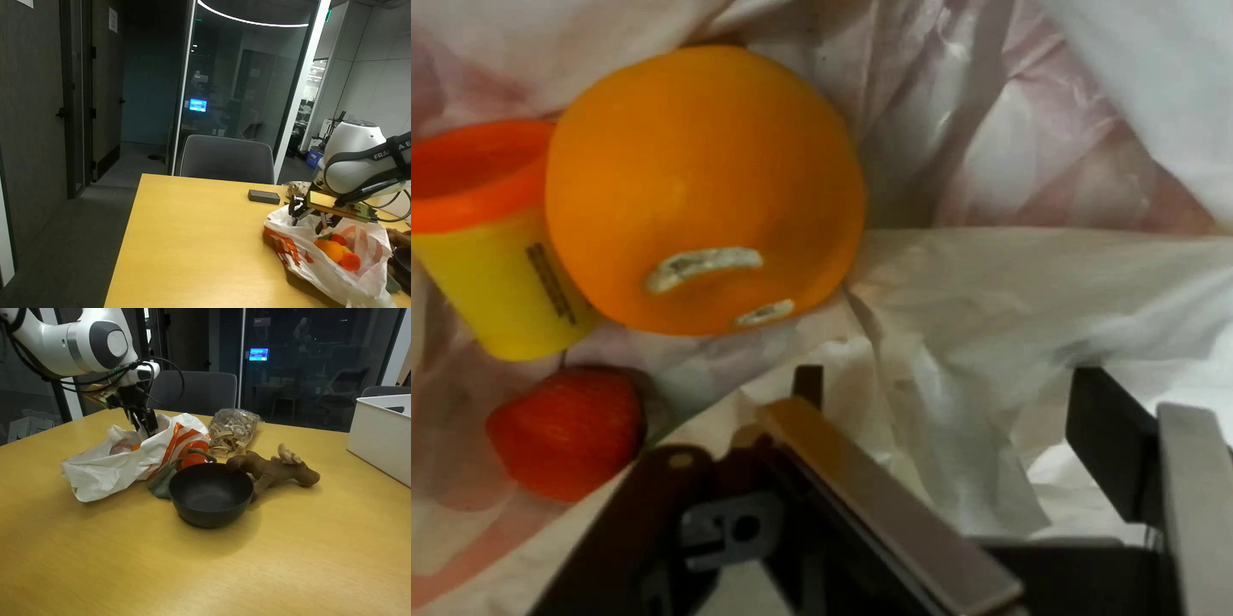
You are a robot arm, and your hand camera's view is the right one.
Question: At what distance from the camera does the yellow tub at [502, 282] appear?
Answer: Around 169 mm.

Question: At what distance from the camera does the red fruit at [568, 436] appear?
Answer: Around 205 mm.

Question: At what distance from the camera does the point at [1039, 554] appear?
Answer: Around 92 mm.

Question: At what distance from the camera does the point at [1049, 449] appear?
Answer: Around 158 mm.

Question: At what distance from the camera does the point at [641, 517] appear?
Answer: Around 95 mm.

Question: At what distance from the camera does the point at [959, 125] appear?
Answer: Around 179 mm.

